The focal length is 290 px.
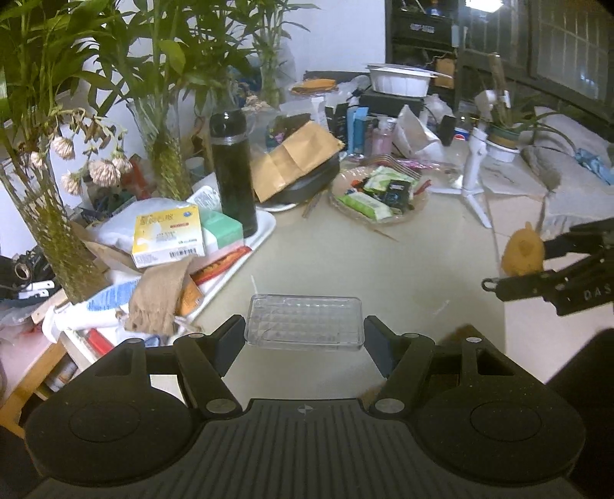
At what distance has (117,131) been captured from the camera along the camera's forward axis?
0.207 m

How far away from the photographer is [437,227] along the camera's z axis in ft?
1.826

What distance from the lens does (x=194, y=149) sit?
966mm

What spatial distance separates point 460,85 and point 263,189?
1.231 meters

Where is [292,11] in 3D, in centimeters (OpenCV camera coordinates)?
(-6.2, -132.0, 111.8)

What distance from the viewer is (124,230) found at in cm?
42.0

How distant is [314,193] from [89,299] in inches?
19.41

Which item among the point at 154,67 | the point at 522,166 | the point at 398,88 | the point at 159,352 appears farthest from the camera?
the point at 522,166

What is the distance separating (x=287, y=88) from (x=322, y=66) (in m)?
0.570

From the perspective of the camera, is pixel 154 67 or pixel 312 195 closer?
pixel 154 67

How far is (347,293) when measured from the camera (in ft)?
1.412

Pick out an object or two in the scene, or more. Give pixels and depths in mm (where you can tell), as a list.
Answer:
- clear ribbed plastic box (304,321)
- cream table (384,269): 468 mm

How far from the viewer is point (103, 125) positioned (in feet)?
0.646

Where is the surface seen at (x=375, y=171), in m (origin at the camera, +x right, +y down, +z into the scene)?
(0.182, -0.218, 0.695)

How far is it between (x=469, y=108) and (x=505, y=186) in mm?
421

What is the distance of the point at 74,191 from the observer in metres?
0.197

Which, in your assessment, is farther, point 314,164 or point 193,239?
point 314,164

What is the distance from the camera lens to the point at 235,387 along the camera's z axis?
0.317 m
